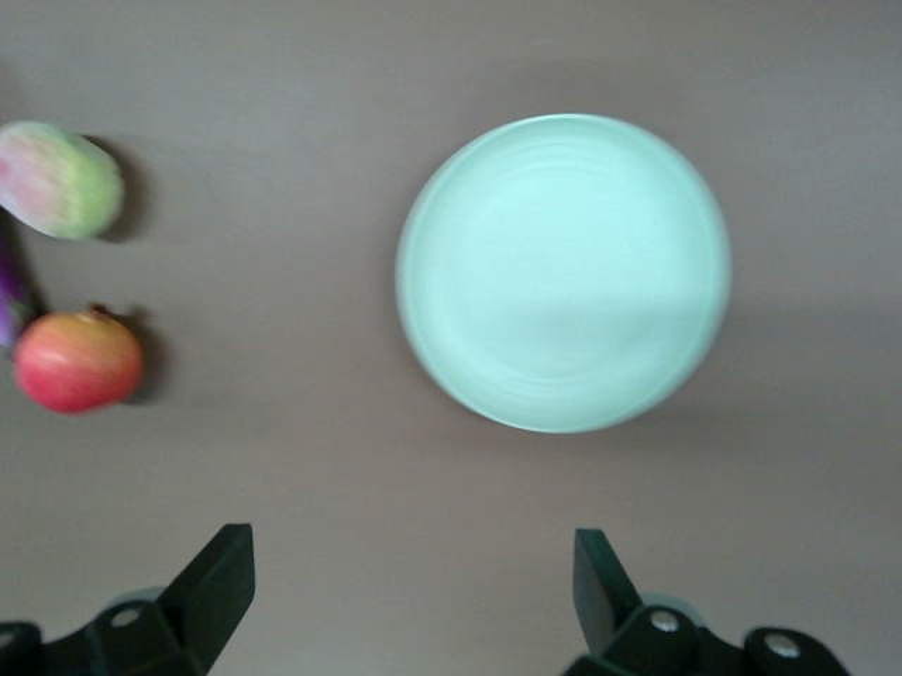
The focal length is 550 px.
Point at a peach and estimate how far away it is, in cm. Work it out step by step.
Location: (57, 178)
Endpoints: (62, 128), (62, 238)
Span in the image = 238 - 128 = 110 px
Physical span ≈ 7.5 cm
Depth = focal length * physical span / span in the image = 550 * 7.5 / 110 = 37.5 cm
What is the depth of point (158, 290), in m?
0.436
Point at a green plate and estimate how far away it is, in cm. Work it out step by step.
Location: (564, 273)
Endpoints: (395, 273), (730, 273)
Span in the image = 730 - 395 = 335 px
Physical span ≈ 24.7 cm
Depth = focal length * physical span / span in the image = 550 * 24.7 / 335 = 40.6 cm
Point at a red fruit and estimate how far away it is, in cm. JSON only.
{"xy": [76, 361], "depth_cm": 38.3}
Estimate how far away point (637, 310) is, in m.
0.405
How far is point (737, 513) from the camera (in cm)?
44.2
